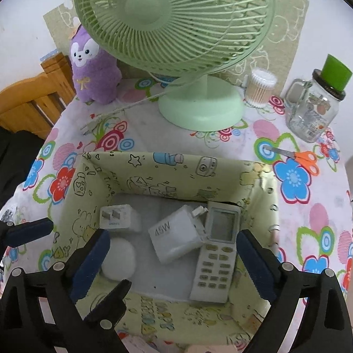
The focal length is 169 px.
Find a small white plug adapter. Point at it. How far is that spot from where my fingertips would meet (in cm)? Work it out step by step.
Where the fingertips would meet: pixel (173, 231), depth ≈ 12.9 cm
Small white plug adapter: pixel (119, 218), depth ≈ 17.3 cm
Forward = object depth − fingertip depth = 17.3 − 12.9 = 4.4 cm
Right of the fingertips ≈ -5.8 cm
Down from the fingertips ≈ 0.0 cm
Total distance = √(forward² + right² + down²) = √(4.4² + (-5.8)² + 0.0²) = 7.3 cm
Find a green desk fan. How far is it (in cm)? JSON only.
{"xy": [201, 105], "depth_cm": 27.6}
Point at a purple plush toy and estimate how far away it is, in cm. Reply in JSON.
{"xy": [94, 66], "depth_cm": 25.3}
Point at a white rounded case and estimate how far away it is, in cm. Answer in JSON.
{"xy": [119, 259], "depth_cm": 18.0}
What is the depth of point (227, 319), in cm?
11.5
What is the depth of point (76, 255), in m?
0.076
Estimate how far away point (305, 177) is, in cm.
22.6
